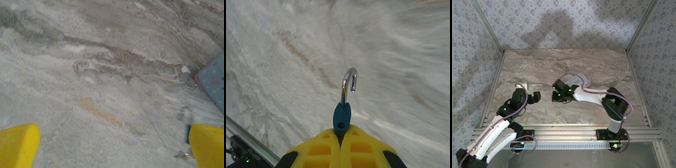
how much sideways and how much vertical for the gripper to target the small silvery key seen at (x=182, y=154)
I need it in mm. Number only. Positive means right and down.
(+111, +150)
Determine the left-right offset of the light-blue printed tin seen at (x=219, y=80) from the fingertips. I need it in mm. Number only. Use signs: + is right.
+186
In gripper-forward terms, how far away is the light-blue printed tin seen at (x=219, y=80) from the tips? I need it in mm. Number only.
169
